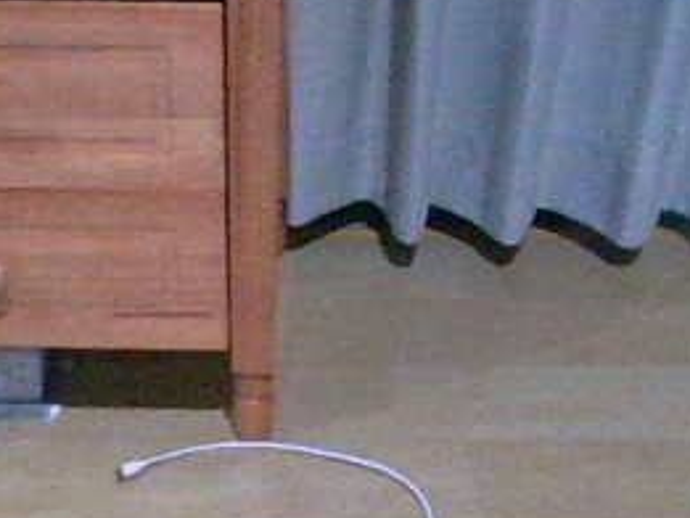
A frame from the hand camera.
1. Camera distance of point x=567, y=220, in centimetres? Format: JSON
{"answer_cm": 136.0}
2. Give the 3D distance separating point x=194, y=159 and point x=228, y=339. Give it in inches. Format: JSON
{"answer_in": 6.6}
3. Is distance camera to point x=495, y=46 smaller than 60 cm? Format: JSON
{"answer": false}
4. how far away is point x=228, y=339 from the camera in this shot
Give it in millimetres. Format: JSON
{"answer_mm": 890}
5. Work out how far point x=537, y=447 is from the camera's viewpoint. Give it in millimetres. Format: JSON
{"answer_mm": 981}
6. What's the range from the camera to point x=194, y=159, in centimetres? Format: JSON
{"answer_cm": 80.8}
